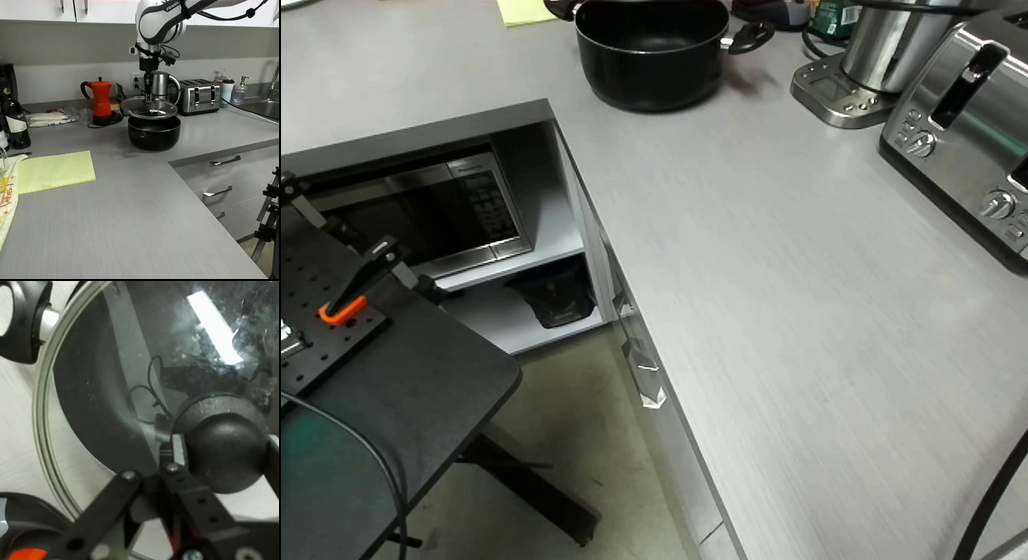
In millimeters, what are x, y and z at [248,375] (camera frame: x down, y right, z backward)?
(-32, 76, -192)

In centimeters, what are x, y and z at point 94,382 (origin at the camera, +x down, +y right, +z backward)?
(-2.8, -3.2, -21.3)

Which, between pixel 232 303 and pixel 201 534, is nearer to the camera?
pixel 201 534

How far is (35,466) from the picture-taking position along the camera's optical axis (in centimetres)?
44.4

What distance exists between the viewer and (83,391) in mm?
215

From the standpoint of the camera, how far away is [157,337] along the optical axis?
0.20 m

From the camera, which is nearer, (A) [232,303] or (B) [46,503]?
(A) [232,303]

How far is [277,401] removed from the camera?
7.66 inches

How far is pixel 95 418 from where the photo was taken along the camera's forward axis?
0.22m

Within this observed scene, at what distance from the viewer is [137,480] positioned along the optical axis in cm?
11.6

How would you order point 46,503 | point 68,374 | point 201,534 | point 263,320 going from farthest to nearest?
point 46,503
point 68,374
point 263,320
point 201,534

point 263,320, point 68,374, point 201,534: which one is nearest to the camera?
point 201,534

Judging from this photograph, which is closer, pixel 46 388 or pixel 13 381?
pixel 46 388

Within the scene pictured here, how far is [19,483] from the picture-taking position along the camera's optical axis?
46.0 centimetres

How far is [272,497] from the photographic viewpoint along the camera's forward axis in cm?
39.9

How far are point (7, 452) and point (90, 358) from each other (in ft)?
0.97

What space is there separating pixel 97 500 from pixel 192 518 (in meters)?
0.04

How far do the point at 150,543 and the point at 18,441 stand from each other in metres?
0.25

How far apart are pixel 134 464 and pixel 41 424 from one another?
7.4 centimetres

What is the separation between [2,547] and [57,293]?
14.46 inches

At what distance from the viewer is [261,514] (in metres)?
0.41

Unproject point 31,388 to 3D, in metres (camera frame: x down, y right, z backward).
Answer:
(-0.043, -0.146, -0.404)

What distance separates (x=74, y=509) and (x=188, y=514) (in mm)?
153
